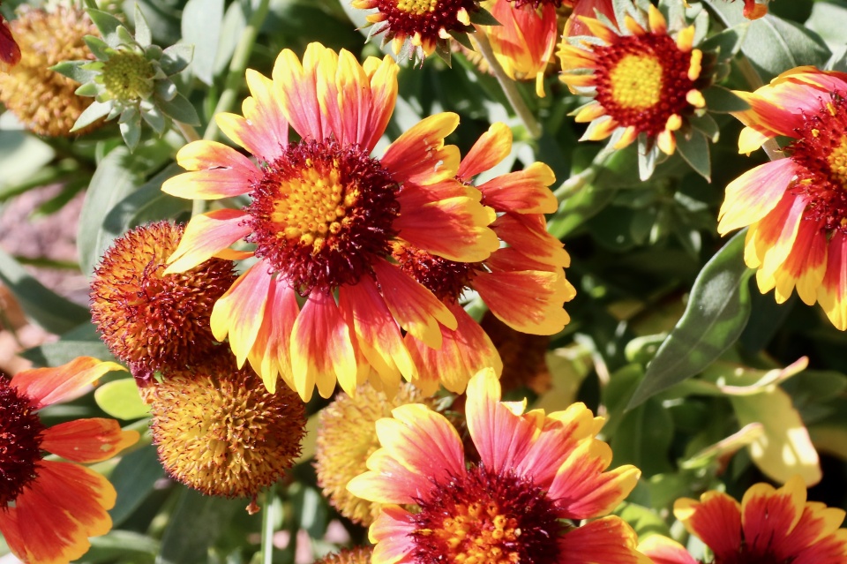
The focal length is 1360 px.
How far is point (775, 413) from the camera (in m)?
0.295
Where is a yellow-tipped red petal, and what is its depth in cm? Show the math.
Pixel: (61, 380)
Endpoints: (18, 391), (122, 366)
Size in pixels = √((122 - 18)² + (391 - 366)²) = 107 px
Real size ≈ 2.1 cm
Depth = focal length × real size / size in pixels = 1360 × 2.1 / 107 = 26.7 cm
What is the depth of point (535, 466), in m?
0.245
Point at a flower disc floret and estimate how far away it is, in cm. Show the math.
Pixel: (323, 214)
Endpoints: (281, 274), (367, 155)
Size in pixels = √((367 - 281)² + (274 - 155)²) = 147 px
Real size ≈ 2.6 cm
Depth = focal length × real size / size in pixels = 1360 × 2.6 / 147 = 24.1 cm
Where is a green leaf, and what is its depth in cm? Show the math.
Pixel: (703, 322)
Endpoints: (631, 407), (745, 230)
Size in pixels = √((745 - 631)² + (407 - 230)²) = 211 px
Real size ≈ 4.2 cm
Depth = focal length × real size / size in pixels = 1360 × 4.2 / 211 = 27.1 cm
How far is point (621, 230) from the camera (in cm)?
32.7
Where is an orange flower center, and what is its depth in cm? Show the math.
Pixel: (156, 301)
Endpoints: (142, 227), (168, 368)
Size in pixels = √((168 - 142)² + (368 - 227)²) = 143 px
Real size ≈ 2.7 cm
Depth = focal length × real size / size in pixels = 1360 × 2.7 / 143 = 25.7 cm
